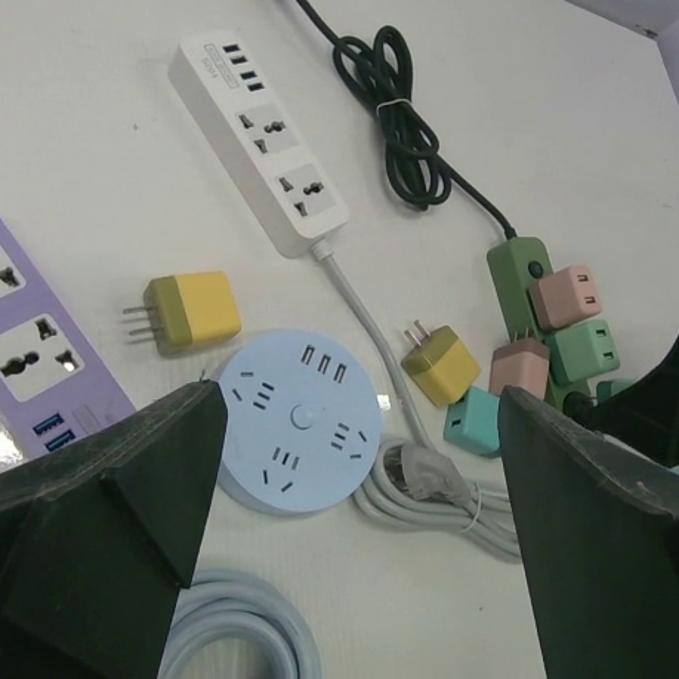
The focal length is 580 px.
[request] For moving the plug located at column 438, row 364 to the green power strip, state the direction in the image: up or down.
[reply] Up.
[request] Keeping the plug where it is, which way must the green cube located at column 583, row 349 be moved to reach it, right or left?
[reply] Left.
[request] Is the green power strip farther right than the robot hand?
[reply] Yes.
